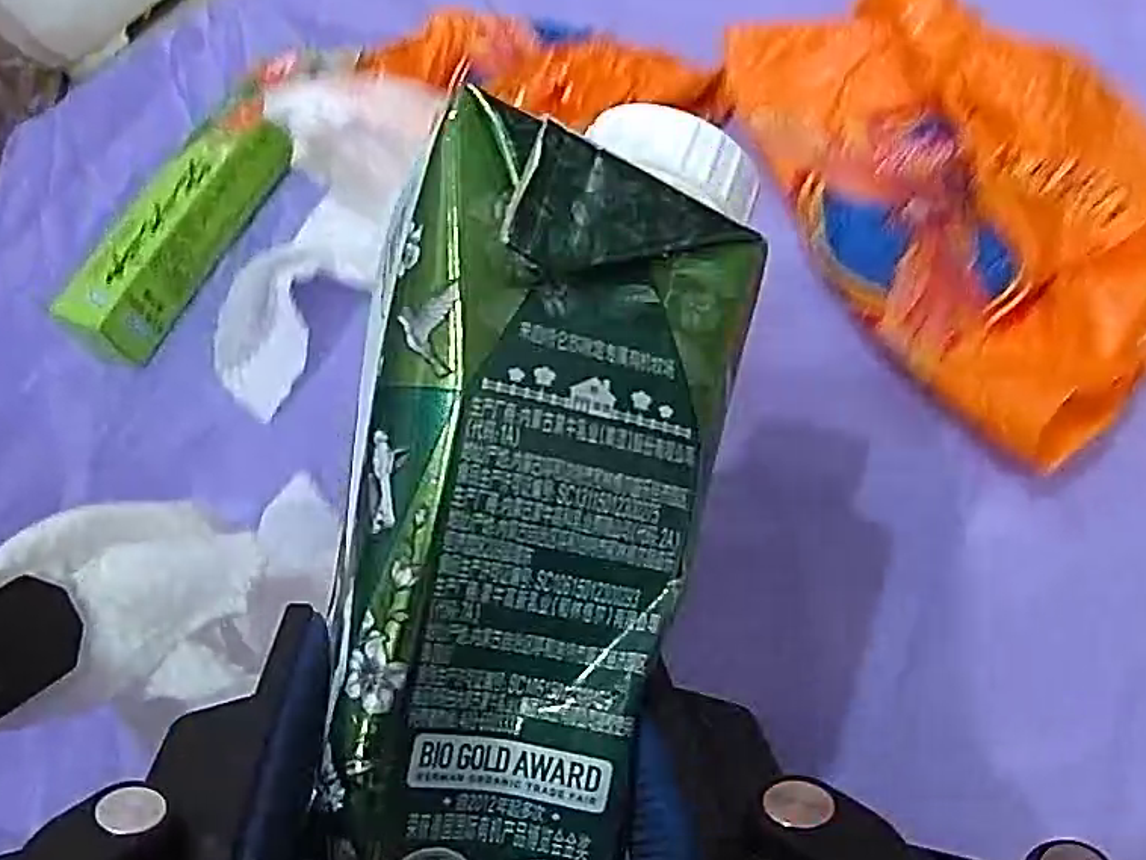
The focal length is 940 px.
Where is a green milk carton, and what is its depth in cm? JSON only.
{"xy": [535, 534], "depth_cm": 9.5}
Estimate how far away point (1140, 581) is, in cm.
14.1
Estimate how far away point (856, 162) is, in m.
0.22
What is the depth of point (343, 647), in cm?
9.7
